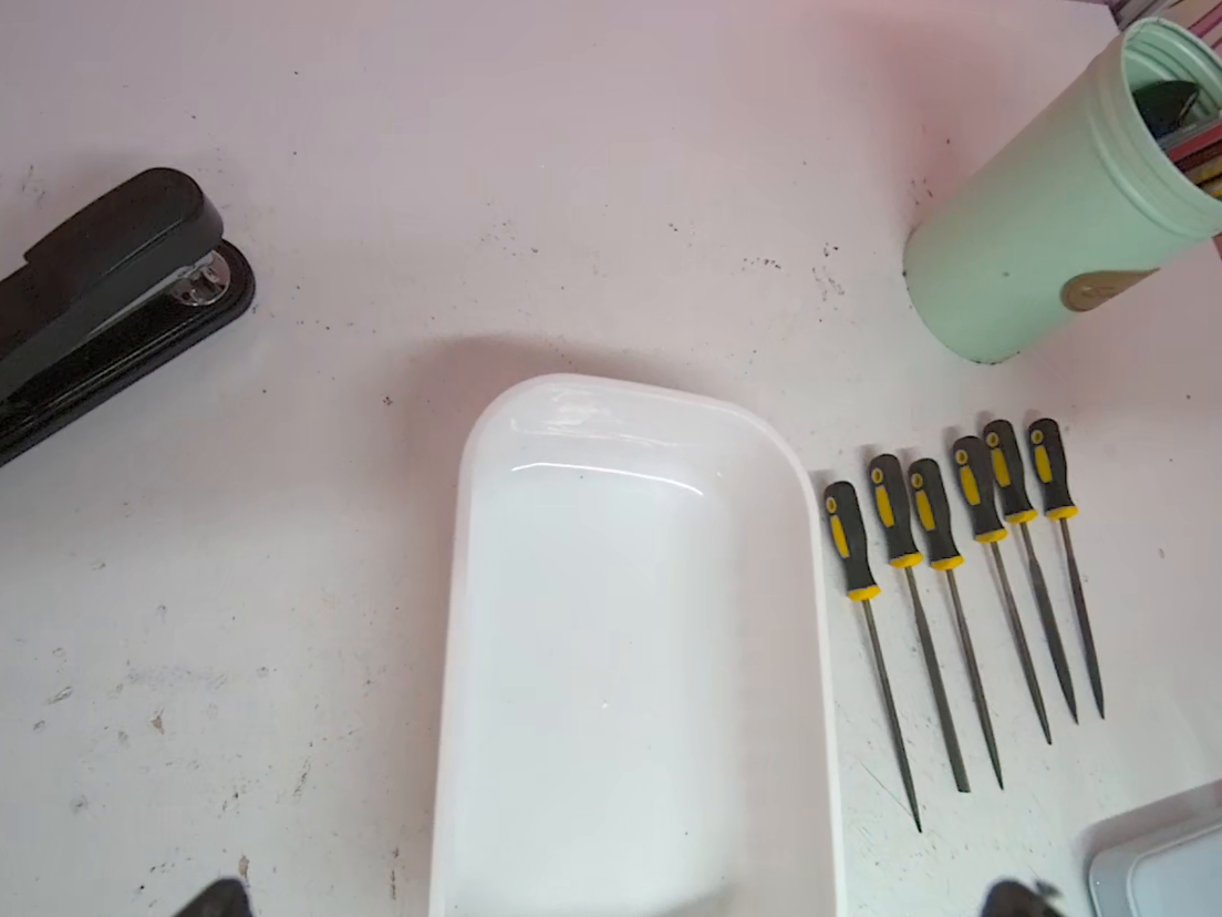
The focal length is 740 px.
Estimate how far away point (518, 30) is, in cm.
44.9
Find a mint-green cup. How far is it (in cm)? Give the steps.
Position in the image: (1083, 207)
Opposite edges: (1020, 133), (1147, 274)
Size in pixels = √((1147 − 1020)² + (274 − 133)²) = 190 px
Real size ≈ 9.9 cm
Distance from the camera = focal length × real size / size in pixels = 740 × 9.9 / 190 = 38.6 cm
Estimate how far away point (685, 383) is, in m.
0.42
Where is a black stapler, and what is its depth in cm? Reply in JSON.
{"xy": [131, 281], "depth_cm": 28.7}
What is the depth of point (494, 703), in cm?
33.3
